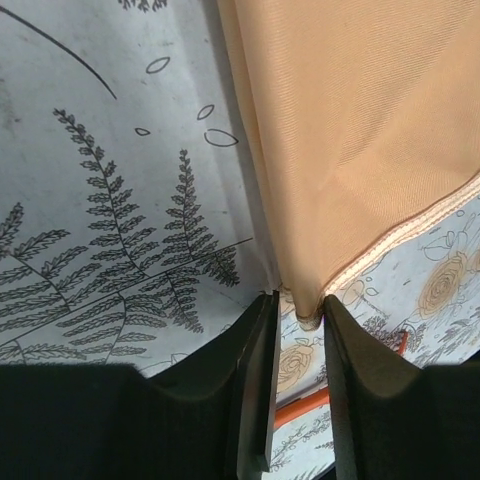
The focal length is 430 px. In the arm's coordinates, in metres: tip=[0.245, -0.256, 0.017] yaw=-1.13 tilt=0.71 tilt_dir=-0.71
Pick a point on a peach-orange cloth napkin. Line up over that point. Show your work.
Peach-orange cloth napkin: at (406, 97)
Going straight down, the gripper lands at: (297, 298)
Gap right in the picture ≈ 0.046 m
Gap up in the picture ≈ 0.060 m
Picture right, in the arm's axes = (cos(yaw), sin(yaw)) = (cos(-1.13), sin(-1.13)) = (0.427, -0.904)
Picture up, in the arm's axes = (-sin(yaw), cos(yaw)) = (0.904, 0.427)
Move = gap right × picture right + gap up × picture up = 0.046 × (0.427, -0.904) + 0.060 × (0.904, 0.427) = (0.074, -0.016) m
New position = tip + move = (0.245, -0.256) + (0.074, -0.016) = (0.319, -0.272) m
Distance to move = √(0.074² + (-0.016)²) = 0.076 m
Lined up already (within 0.02 m)? 0.076 ≥ 0.02, so no
